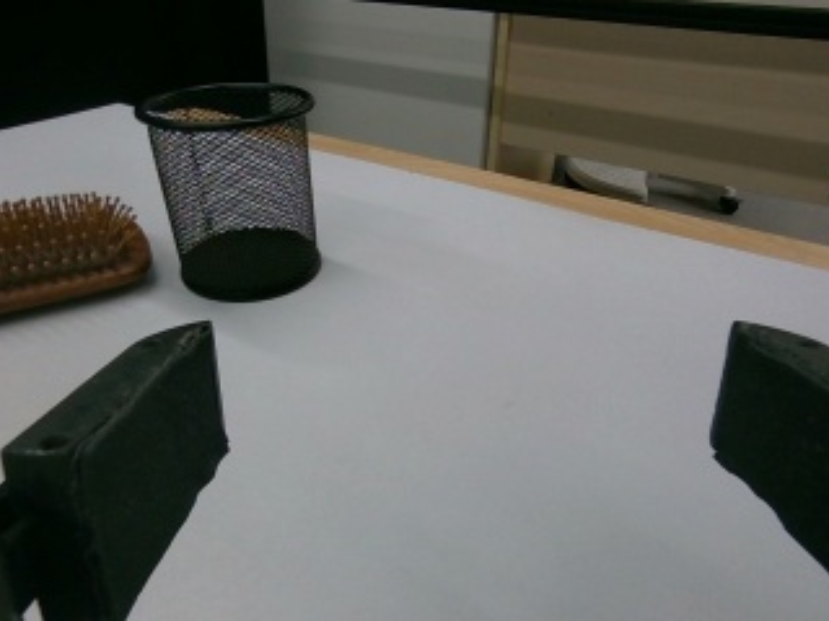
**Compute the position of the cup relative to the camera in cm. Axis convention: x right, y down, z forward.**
(-8.6, -8.4, 26.0)

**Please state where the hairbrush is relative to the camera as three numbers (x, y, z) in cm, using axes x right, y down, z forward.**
(-21.1, -2.9, 29.8)

